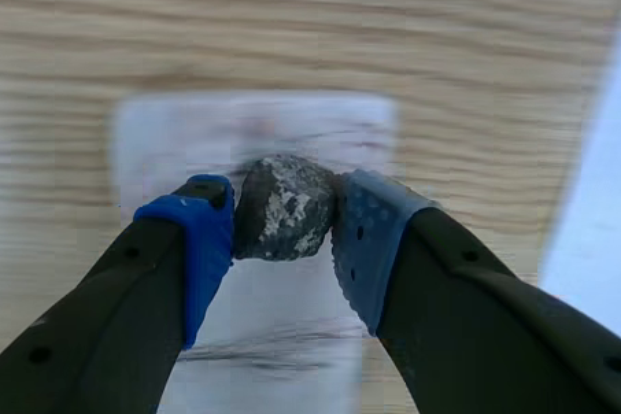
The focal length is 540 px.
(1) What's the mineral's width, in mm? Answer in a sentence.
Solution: My estimate is 23 mm.
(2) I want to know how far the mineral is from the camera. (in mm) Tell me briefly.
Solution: Looks like 123 mm.
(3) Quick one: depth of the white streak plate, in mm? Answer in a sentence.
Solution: I'd estimate 116 mm.
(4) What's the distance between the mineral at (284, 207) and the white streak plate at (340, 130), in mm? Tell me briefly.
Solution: Approximately 21 mm.
